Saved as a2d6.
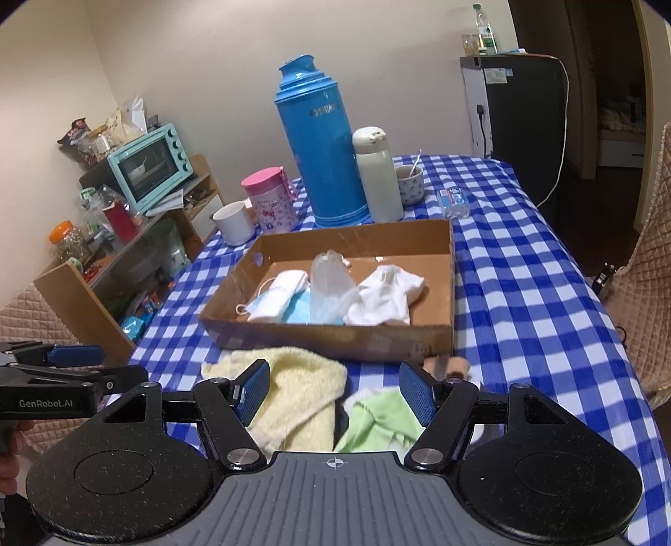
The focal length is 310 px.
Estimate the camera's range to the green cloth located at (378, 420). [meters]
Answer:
about 0.264 m
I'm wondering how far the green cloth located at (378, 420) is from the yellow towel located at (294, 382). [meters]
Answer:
about 0.097 m
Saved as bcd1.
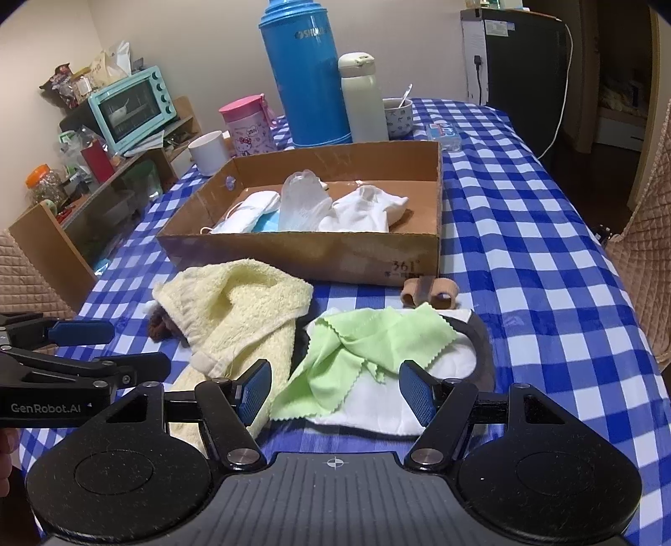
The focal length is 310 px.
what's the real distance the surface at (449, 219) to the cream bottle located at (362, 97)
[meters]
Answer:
about 0.271 m
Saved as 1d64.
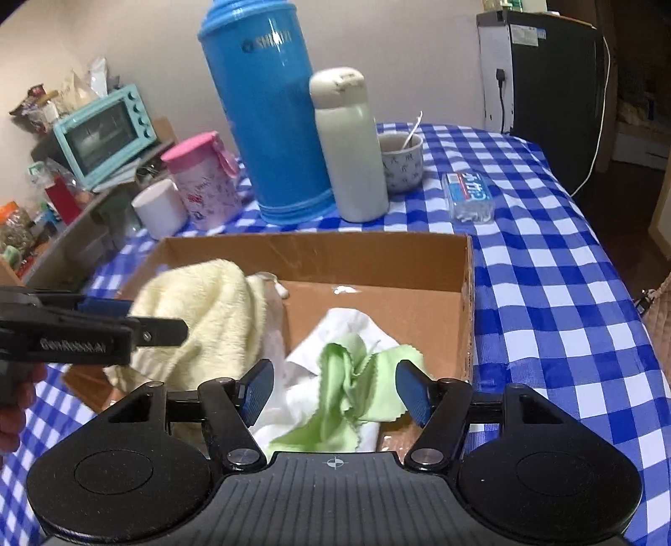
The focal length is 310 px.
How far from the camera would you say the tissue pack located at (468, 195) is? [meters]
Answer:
about 0.329 m
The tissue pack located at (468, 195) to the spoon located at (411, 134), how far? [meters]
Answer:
about 0.136 m
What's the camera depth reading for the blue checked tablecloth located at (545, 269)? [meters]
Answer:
about 0.266 m
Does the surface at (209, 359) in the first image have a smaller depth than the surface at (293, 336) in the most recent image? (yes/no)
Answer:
no
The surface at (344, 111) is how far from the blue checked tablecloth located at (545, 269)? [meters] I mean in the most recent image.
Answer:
about 0.262 m
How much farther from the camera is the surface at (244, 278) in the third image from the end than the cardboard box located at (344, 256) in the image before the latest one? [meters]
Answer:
0.223 m
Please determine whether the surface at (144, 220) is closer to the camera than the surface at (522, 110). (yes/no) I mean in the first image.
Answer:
no
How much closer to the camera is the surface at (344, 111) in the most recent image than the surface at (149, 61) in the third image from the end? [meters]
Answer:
0.716 m
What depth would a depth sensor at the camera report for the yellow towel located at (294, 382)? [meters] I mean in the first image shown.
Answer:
about 0.314 m
